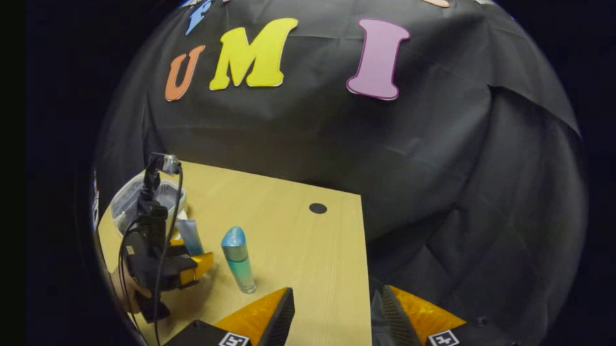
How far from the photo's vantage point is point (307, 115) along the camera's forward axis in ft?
2.23

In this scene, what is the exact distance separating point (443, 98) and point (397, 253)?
77.5 centimetres

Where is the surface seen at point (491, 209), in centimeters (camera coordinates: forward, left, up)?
(51.4, -61.4, -9.9)

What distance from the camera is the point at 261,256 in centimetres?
43.8

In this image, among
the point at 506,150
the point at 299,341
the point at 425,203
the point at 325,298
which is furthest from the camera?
the point at 425,203

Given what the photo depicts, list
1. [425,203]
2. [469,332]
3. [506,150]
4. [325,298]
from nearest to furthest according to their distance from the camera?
[469,332] < [325,298] < [506,150] < [425,203]

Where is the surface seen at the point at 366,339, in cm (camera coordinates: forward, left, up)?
(25.2, -9.5, -32.5)

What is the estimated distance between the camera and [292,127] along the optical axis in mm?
710

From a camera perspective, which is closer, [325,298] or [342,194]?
[325,298]

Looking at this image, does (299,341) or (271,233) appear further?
(271,233)

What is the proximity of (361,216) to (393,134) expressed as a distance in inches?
12.54

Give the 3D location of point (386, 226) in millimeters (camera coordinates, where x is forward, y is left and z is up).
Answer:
(802, -320, -237)

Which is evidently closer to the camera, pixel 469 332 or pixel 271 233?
pixel 469 332

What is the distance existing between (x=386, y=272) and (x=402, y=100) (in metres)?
0.92

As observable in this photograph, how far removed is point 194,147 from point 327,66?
2.092 feet

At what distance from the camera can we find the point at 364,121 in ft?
2.14

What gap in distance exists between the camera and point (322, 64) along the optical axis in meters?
0.59

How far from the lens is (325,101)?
25.45 inches

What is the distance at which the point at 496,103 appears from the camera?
50.2 centimetres

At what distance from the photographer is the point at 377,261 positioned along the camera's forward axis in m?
0.91

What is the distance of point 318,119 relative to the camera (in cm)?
67.9

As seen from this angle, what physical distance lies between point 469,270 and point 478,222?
214 mm

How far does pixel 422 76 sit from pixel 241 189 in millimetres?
733
